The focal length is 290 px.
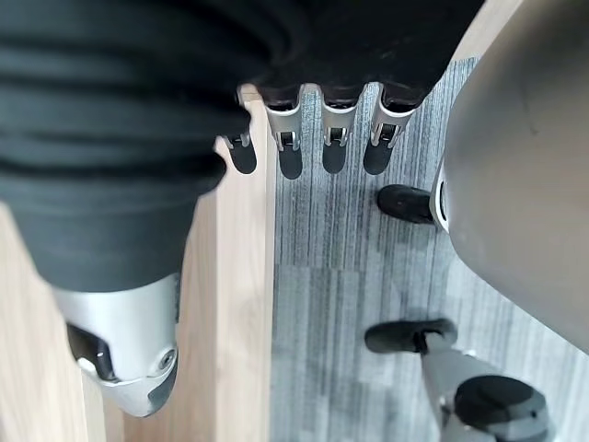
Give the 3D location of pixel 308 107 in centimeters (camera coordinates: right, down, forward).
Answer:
(5.8, -24.9, 56.5)

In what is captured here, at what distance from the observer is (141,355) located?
74mm

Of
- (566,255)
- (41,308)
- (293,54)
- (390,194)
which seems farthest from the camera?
(390,194)

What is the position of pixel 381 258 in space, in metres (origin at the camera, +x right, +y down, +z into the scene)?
(0.204, 0.048, 0.574)

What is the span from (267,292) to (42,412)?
15.56 inches

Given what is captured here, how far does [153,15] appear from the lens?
4.4 centimetres

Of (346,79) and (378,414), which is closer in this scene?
(346,79)

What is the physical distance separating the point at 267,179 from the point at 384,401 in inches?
20.36

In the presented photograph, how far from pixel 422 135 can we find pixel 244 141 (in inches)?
20.17

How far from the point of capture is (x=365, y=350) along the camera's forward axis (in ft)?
1.961

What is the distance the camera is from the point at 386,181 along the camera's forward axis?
55.9cm

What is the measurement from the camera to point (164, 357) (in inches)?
3.21

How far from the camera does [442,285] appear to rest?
1.835ft

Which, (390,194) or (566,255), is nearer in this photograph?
(566,255)

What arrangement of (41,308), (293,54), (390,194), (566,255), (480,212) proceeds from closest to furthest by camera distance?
(293,54) < (566,255) < (480,212) < (41,308) < (390,194)

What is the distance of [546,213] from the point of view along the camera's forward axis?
123 millimetres

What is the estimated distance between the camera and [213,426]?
23.58 inches

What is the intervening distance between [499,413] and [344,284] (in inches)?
13.42

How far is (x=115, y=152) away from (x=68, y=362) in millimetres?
233

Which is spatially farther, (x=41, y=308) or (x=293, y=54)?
(x=41, y=308)

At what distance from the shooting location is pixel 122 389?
7.6 centimetres

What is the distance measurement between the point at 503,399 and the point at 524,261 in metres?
0.217

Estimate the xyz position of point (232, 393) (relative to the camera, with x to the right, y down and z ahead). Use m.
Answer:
(-0.095, 0.324, 0.586)
